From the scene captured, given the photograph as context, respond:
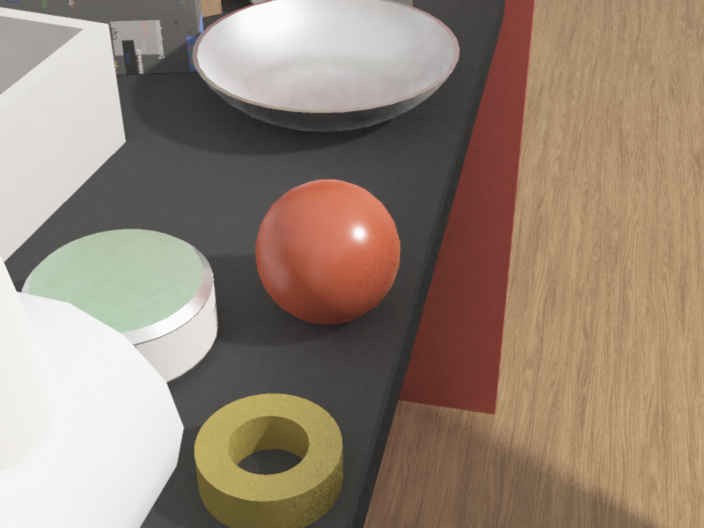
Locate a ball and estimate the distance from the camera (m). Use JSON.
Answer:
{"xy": [327, 252], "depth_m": 0.486}

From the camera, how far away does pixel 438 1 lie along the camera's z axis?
82.6 centimetres

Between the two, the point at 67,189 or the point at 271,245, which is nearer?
the point at 271,245

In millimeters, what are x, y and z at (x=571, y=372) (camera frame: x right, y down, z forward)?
(288, 143, 1475)

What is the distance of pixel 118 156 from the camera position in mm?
653

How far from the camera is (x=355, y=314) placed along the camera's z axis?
507mm

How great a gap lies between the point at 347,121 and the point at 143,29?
0.556 feet

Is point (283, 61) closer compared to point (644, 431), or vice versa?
point (283, 61)

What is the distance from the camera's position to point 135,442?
0.840 feet

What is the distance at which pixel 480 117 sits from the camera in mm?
1170

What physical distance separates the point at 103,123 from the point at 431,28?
21.9 cm

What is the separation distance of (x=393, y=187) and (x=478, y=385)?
2.629 feet

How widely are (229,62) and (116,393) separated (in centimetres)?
48.3

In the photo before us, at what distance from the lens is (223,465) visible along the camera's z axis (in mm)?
432

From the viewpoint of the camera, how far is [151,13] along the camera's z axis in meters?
0.71

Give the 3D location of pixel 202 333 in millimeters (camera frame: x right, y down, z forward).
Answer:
(-66, 31, 498)

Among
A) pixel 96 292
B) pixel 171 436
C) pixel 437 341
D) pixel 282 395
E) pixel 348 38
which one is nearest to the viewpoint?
pixel 171 436

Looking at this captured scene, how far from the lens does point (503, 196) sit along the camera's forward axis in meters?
1.22
